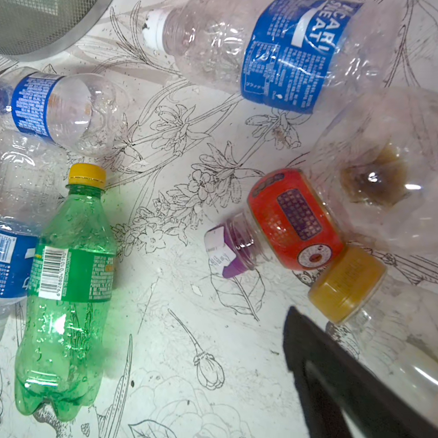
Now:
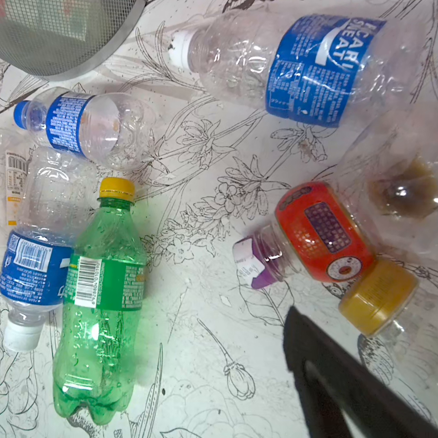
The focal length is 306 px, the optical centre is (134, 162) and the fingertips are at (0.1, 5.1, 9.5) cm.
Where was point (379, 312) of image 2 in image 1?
[347, 299]
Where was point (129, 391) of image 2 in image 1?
[97, 384]
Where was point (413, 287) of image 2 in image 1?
[381, 275]
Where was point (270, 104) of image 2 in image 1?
[246, 87]
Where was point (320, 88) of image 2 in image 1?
[295, 71]
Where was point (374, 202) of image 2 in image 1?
[346, 188]
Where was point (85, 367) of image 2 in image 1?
[48, 363]
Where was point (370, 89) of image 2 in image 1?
[345, 72]
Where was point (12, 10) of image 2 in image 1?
out of view
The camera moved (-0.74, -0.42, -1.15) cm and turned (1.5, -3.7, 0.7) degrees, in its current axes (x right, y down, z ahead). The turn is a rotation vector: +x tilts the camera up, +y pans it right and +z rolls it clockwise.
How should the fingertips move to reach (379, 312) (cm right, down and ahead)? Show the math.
In image 1: (347, 299)
Lens distortion: small
With the camera's turn undone = (347, 299) rotated by (-1.5, 3.7, -0.7) degrees = (383, 313)
Parallax in x = 383 - 379 = 4 px, too small to triangulate
Depth by eye ≈ 15.9 cm
Right of the camera ≈ 12.7 cm
Down from the camera ≈ 7.3 cm
Offset = (right, down, depth) - fingertips = (12.7, 7.3, 15.9) - (0.1, 5.1, 9.5) = (12.6, 2.2, 6.4) cm
Between the fingers? no
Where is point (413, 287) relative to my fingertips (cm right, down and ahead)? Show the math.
In image 1: (381, 275)
Lens distortion: small
With the camera's turn undone = (381, 275) rotated by (-1.5, 3.7, -0.7) degrees = (420, 288)
Parallax in x = 420 - 413 = 7 px, too small to triangulate
Depth by eye ≈ 15.7 cm
Right of the camera ≈ 14.3 cm
Down from the camera ≈ 6.0 cm
Offset = (right, down, depth) - fingertips = (14.3, 6.0, 15.7) - (0.1, 5.1, 9.5) = (14.2, 0.9, 6.2) cm
Between the fingers? no
